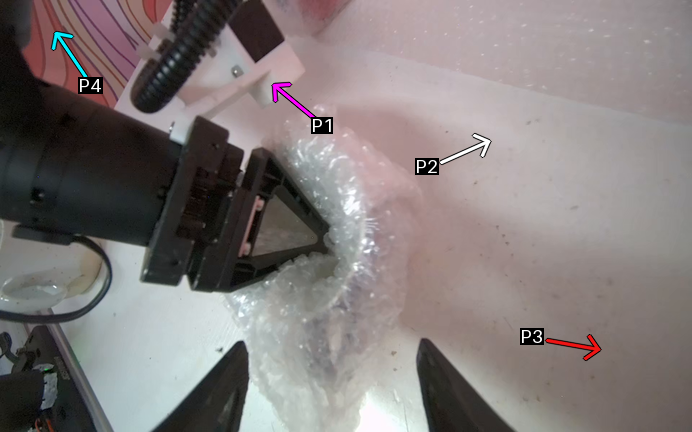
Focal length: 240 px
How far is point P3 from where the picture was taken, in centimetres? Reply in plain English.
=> About 13.4 centimeters.
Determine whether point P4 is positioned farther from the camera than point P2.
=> Yes
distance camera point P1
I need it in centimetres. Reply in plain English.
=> About 14.3 centimeters from the camera.
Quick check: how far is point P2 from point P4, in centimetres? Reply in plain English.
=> Estimated: 67.2 centimeters.
